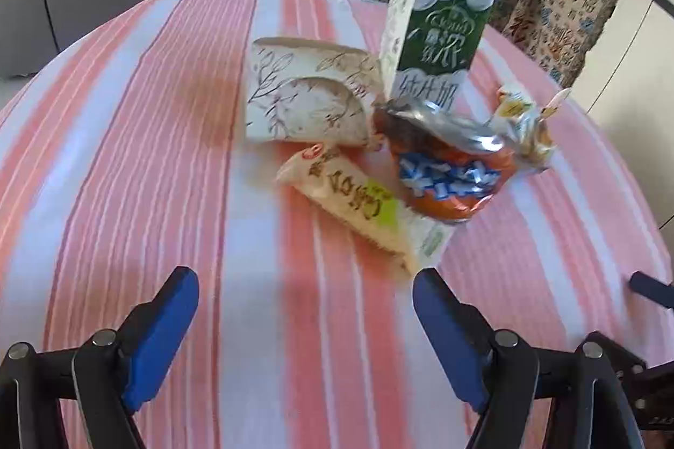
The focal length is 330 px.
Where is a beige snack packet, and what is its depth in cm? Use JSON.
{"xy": [320, 172], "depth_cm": 16.6}
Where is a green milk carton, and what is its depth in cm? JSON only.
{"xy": [439, 5], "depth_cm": 13.6}
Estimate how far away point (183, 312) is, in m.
0.095
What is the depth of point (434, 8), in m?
0.138
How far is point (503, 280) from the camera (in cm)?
16.0
